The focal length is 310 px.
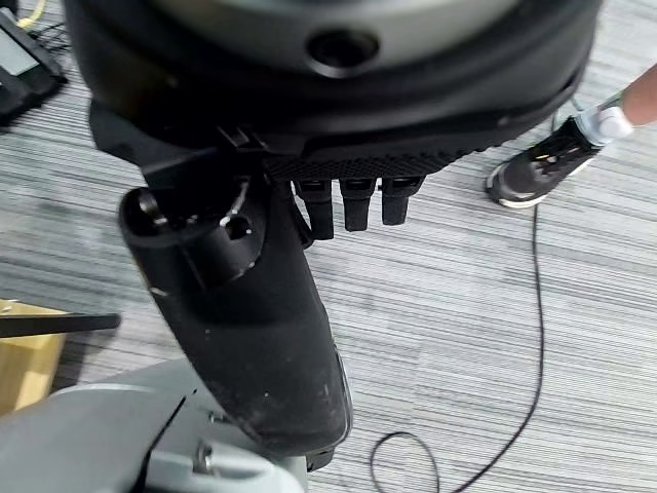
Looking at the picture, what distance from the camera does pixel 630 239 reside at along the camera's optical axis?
25.42 inches

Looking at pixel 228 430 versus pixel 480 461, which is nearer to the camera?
pixel 228 430

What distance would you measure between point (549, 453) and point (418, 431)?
250 millimetres

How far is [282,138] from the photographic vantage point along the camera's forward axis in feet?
0.175

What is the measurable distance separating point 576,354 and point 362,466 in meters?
0.464

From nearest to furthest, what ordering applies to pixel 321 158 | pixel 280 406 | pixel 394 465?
1. pixel 321 158
2. pixel 280 406
3. pixel 394 465

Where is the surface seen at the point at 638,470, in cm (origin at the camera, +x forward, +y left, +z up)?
(57.3, -59.3, -41.4)

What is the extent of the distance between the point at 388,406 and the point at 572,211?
21.74 inches

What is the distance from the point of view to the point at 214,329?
0.227ft

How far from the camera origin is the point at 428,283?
0.624 metres

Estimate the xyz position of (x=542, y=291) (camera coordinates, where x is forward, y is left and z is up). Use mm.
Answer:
(626, -432, -74)

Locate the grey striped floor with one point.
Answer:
(462, 340)

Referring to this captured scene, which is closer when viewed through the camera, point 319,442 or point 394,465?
point 319,442

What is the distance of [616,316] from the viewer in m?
0.619

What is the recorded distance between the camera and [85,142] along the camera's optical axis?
65.7cm

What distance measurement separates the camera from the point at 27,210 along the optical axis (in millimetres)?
629

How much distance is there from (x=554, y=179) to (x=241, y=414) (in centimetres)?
72.6

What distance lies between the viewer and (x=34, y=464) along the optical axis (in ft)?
0.250
